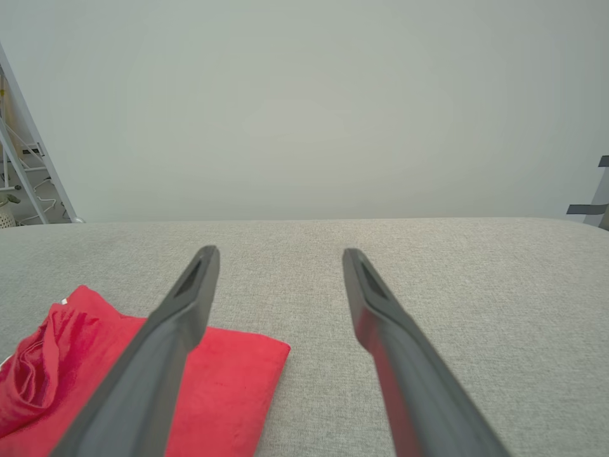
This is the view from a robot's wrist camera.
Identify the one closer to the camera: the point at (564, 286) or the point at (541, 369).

the point at (541, 369)

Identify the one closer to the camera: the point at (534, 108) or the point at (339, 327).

the point at (339, 327)

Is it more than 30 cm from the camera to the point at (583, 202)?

yes

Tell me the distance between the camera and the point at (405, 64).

about 53.2 cm

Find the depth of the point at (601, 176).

about 58.5 cm

